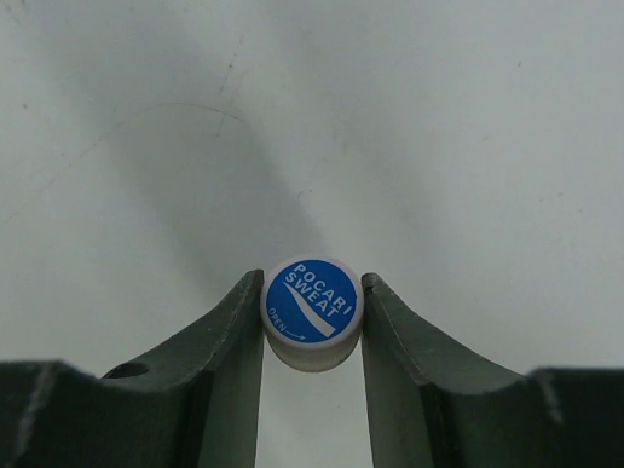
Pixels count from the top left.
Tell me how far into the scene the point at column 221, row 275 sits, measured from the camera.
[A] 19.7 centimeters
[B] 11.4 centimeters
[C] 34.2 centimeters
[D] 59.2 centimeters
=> A
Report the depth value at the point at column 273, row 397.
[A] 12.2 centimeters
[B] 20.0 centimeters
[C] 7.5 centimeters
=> B
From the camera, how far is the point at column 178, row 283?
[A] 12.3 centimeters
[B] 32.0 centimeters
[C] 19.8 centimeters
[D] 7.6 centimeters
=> C
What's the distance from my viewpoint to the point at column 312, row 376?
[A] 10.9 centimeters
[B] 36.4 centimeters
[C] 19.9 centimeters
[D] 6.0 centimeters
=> C
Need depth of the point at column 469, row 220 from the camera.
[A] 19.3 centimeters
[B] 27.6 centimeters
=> A
